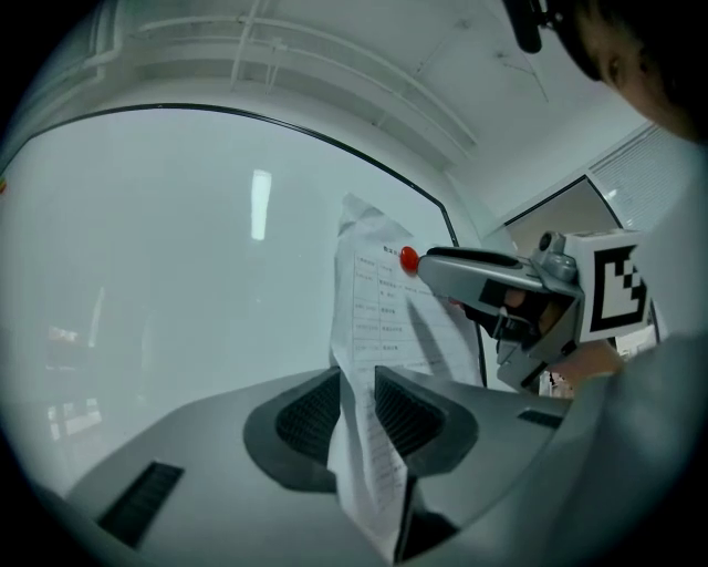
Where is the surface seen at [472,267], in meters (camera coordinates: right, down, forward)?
(0.085, -0.012, 0.107)

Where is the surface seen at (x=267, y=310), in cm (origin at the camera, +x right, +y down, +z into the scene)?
(-5.4, 1.7, 9.5)

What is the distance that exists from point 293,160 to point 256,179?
2.28 inches

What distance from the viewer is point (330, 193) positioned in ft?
0.53

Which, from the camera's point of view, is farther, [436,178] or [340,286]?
[436,178]

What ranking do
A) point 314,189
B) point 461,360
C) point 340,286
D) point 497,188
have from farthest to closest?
point 497,188, point 461,360, point 314,189, point 340,286

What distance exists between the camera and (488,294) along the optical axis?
0.10m

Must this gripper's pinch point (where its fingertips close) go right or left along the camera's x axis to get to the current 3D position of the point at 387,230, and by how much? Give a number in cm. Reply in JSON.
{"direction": "right", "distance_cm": 2.9}

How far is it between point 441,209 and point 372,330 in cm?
32.0

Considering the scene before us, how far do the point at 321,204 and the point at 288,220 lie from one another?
4.1cm

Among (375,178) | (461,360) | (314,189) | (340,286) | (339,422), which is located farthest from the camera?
(375,178)

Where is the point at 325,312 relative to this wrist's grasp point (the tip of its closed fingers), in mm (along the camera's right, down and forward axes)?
(-29, -33, 4)

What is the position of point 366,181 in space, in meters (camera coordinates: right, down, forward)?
(0.015, -0.140, 0.206)

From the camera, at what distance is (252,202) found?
0.11 meters

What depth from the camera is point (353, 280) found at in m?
0.14

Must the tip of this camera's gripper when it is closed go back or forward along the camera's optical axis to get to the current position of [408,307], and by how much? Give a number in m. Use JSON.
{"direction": "forward", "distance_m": 0.048}

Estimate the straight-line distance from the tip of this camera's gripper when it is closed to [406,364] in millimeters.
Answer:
46

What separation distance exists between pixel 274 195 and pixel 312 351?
13.0 cm

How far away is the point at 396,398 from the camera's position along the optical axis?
0.282ft

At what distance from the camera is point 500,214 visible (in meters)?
1.10

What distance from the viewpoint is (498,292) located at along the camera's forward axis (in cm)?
9.5

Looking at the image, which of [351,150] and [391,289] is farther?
[351,150]

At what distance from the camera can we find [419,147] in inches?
59.86

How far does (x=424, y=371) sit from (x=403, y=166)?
1.45 meters

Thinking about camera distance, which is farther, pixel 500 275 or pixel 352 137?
pixel 352 137

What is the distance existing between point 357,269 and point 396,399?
101 mm

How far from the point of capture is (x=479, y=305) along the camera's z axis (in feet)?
0.35
